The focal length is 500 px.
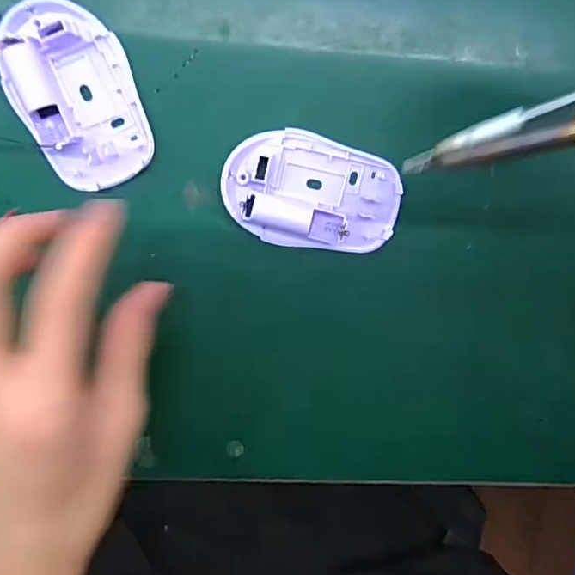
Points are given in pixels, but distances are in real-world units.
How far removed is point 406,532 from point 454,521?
47 mm

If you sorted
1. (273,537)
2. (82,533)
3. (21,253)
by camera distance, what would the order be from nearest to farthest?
1. (21,253)
2. (82,533)
3. (273,537)

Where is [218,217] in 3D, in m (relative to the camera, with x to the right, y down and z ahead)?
(-0.039, -0.042, 0.285)

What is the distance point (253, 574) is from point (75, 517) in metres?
0.17

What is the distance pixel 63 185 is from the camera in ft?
0.88

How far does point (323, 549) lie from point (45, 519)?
209mm

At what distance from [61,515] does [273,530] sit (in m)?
0.19

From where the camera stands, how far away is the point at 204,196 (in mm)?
279

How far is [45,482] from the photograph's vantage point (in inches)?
8.61

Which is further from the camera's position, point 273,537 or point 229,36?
point 273,537

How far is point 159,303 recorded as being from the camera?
250 millimetres

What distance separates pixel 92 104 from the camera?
257 mm

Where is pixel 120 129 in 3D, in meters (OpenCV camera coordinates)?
(-0.090, -0.086, 0.262)

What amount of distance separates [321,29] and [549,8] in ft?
0.41

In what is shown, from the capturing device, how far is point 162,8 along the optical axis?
0.24 metres

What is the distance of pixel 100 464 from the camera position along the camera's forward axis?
0.23 m

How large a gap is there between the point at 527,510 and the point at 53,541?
2.967 feet

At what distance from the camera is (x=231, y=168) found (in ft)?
0.87

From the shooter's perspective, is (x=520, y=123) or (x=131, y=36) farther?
(x=131, y=36)

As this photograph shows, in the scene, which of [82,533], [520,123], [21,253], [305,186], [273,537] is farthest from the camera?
[273,537]

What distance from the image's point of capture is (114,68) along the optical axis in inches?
9.85

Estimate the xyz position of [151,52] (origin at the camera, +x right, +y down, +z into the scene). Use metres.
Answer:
(-0.072, -0.124, 0.249)
